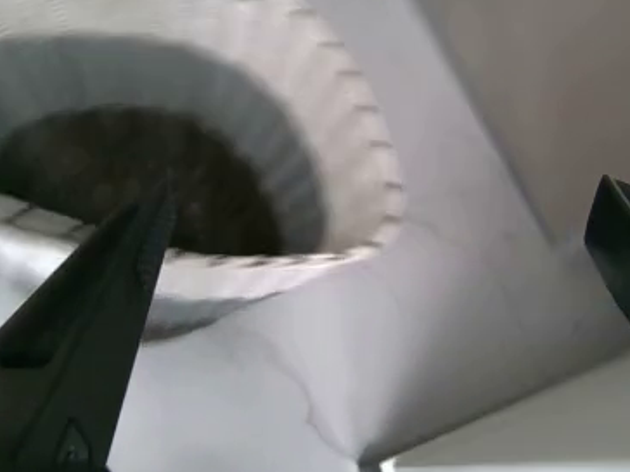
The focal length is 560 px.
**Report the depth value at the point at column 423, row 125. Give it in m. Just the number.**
1.167

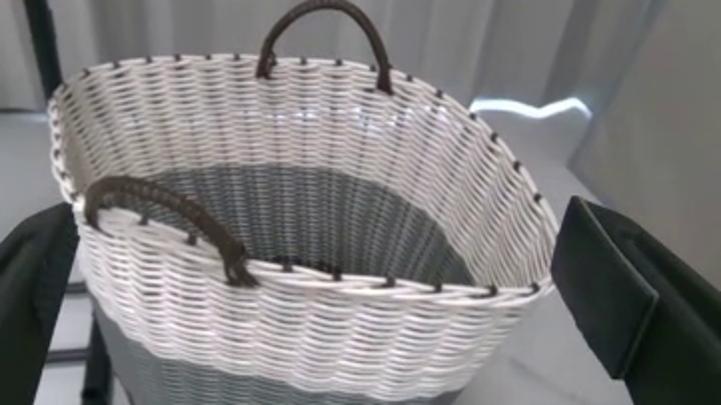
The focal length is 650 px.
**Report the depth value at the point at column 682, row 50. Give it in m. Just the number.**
1.230

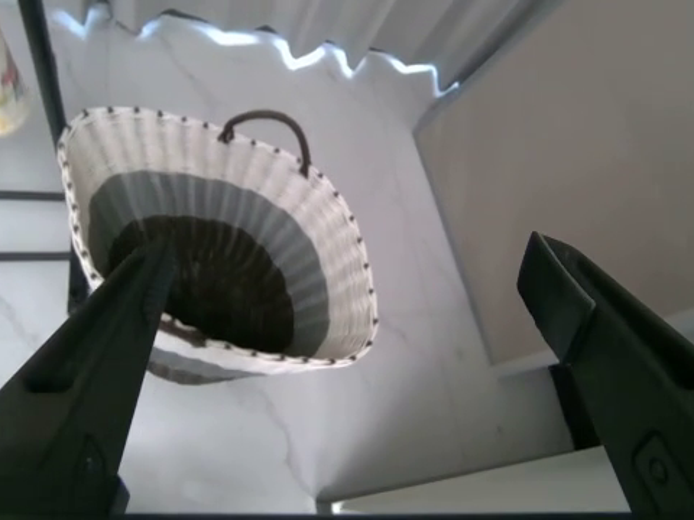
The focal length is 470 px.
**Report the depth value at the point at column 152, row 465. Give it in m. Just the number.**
0.879

